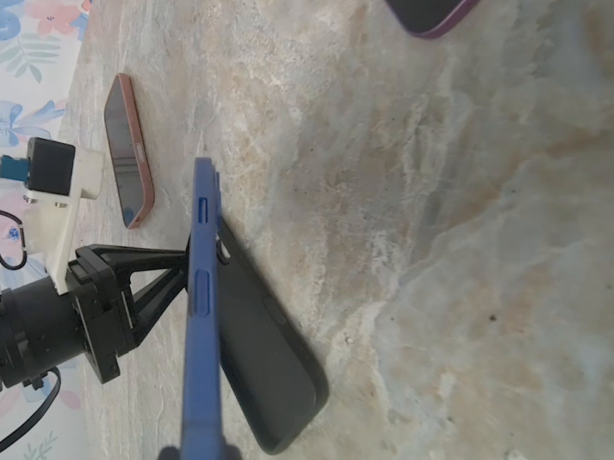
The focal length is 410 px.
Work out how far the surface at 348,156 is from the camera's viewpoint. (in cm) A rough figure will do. around 21 cm
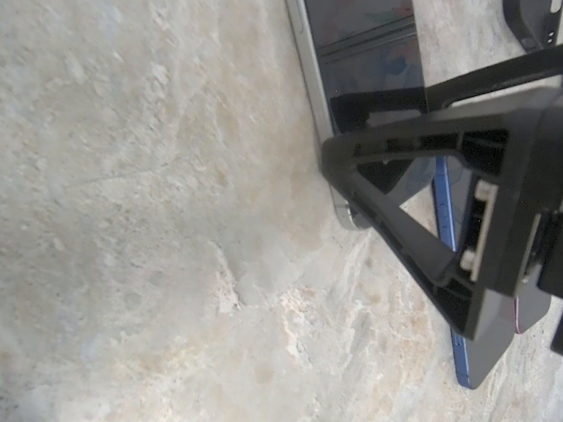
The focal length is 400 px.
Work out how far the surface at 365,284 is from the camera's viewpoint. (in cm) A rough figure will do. around 19 cm
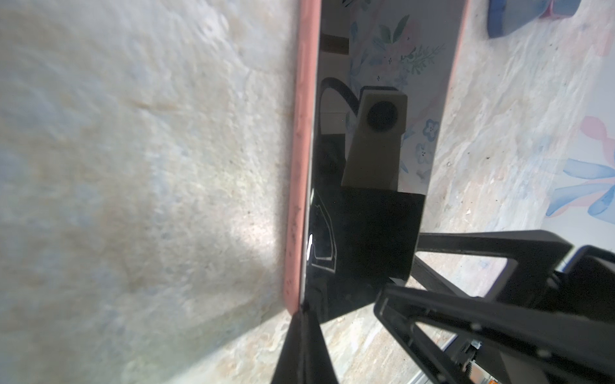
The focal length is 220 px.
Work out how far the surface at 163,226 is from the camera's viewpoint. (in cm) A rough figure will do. around 6 cm
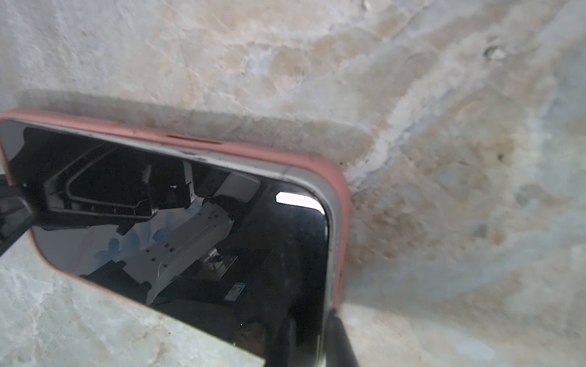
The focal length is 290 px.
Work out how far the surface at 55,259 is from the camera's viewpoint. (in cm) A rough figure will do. around 14 cm
